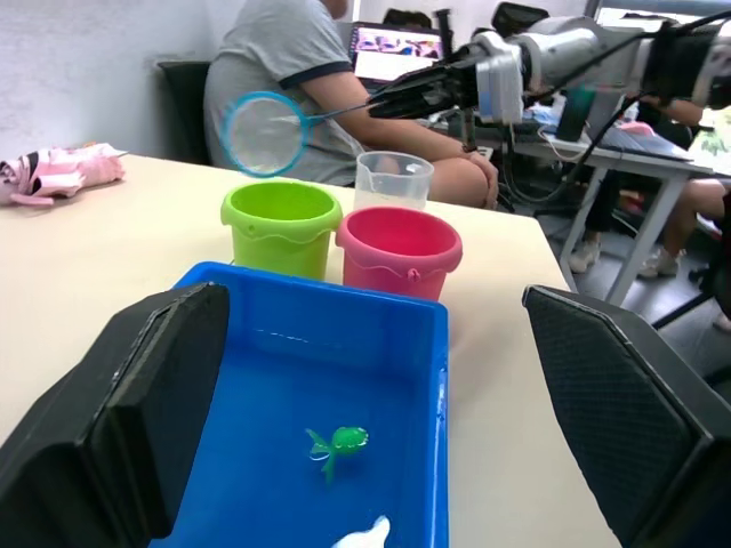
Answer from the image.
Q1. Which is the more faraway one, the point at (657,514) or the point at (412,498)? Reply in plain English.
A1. The point at (412,498) is deeper.

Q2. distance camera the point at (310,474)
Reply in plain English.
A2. About 27.3 cm from the camera.

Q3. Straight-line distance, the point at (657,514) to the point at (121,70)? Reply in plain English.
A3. Looks like 100.4 cm.

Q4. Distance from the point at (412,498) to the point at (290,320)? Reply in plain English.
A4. Best guess: 17.2 cm.

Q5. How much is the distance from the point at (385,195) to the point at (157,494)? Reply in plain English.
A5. approx 51.3 cm

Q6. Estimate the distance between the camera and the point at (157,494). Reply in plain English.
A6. It's about 6.6 cm away.

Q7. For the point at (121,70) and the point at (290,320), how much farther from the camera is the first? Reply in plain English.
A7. The gap is 47.5 cm.

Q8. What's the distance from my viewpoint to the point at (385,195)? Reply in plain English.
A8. The point at (385,195) sits about 55.8 cm away.

